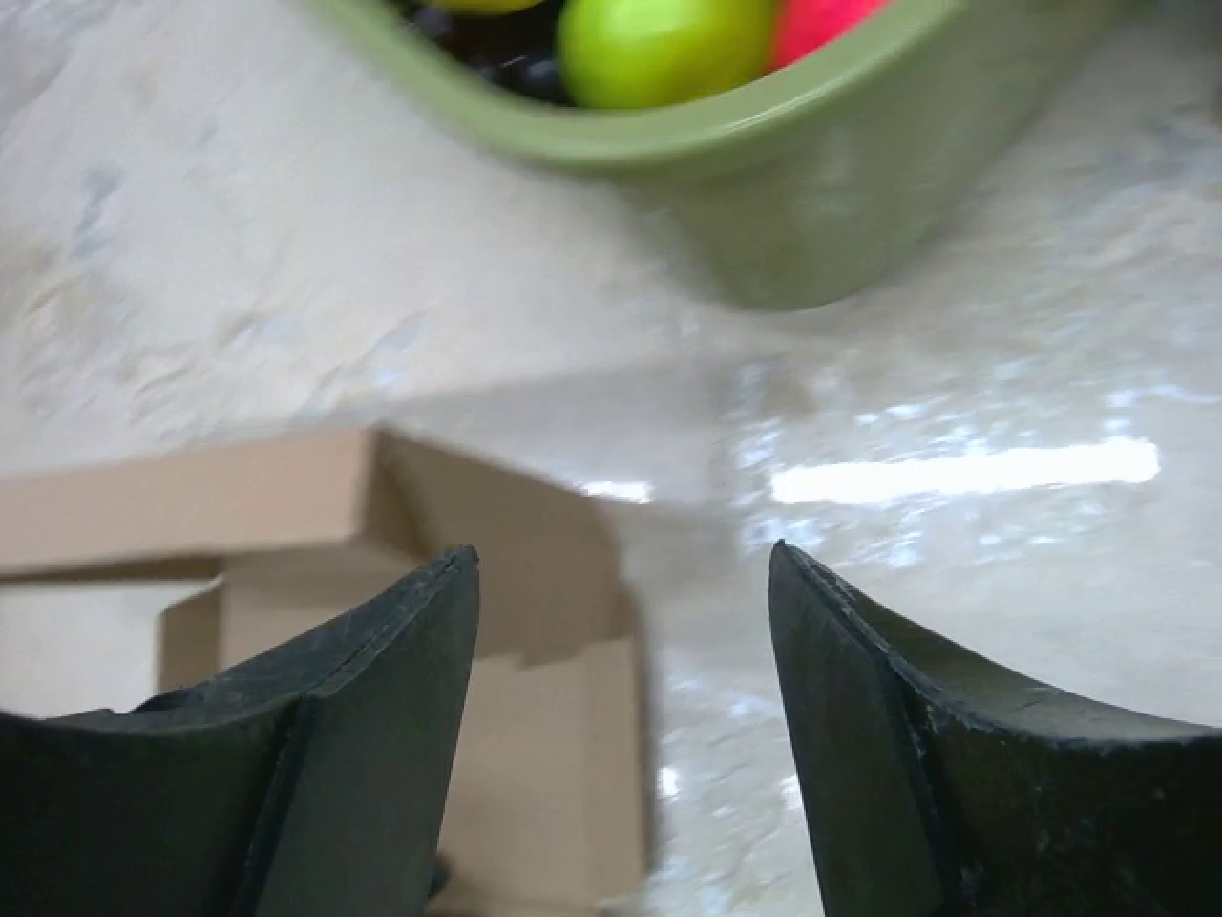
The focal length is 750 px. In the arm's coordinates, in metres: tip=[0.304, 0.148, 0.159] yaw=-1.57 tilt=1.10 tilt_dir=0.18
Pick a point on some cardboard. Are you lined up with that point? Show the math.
Cardboard: pixel (298, 524)
Where the gripper would land if lowered straight down: (757, 587)
Error right in the picture ~ -0.080 m
Error up in the picture ~ 0.011 m
Picture right, in the arm's axes = (cos(yaw), sin(yaw)) = (cos(-1.57), sin(-1.57)) = (0.001, -1.000)
Picture up, in the arm's axes = (-sin(yaw), cos(yaw)) = (1.000, 0.001)
Move = error right * picture right + error up * picture up = -0.080 * (0.001, -1.000) + 0.011 * (1.000, 0.001) = (0.011, 0.080) m
Goal = tip + move = (0.304, 0.148) + (0.011, 0.080) = (0.315, 0.228) m
Length of the move = sqrt(0.011**2 + 0.080**2) = 0.081 m
Lined up (within 0.02 m)? 0.081 >= 0.02, so no
